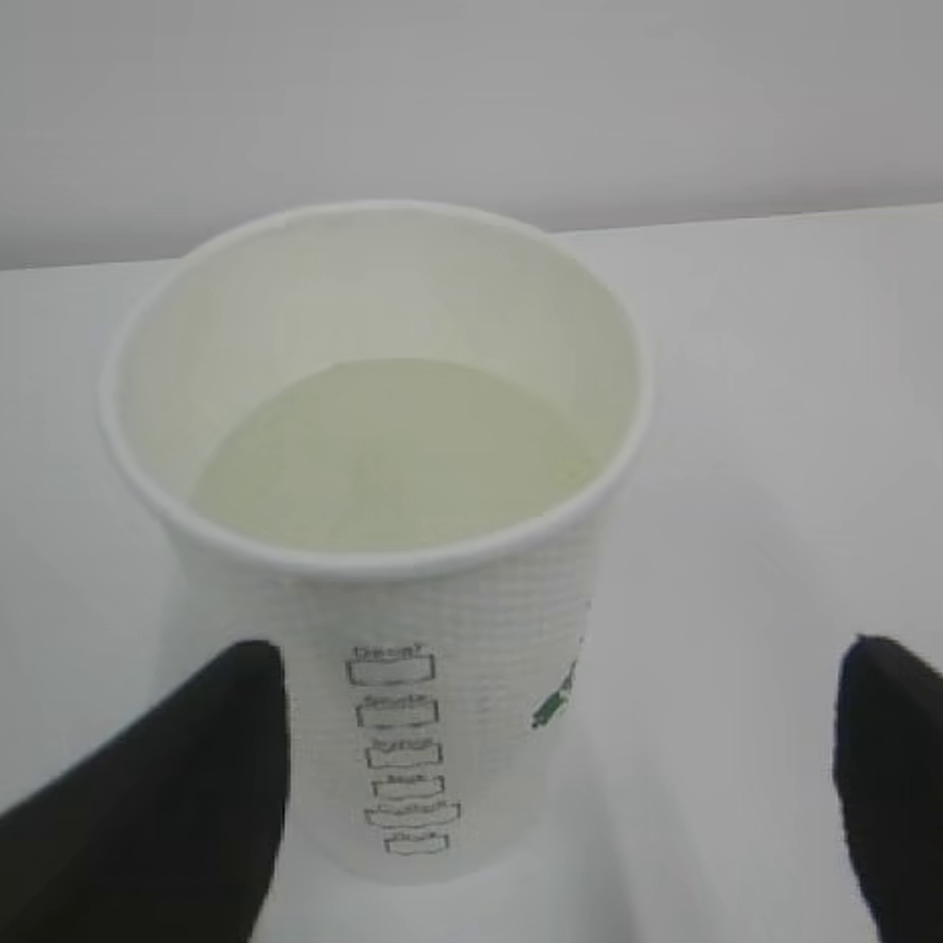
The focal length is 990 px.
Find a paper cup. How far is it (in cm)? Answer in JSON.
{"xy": [429, 657], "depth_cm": 13.5}
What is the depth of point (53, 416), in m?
0.307
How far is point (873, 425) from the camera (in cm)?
31.0
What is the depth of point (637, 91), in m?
0.388
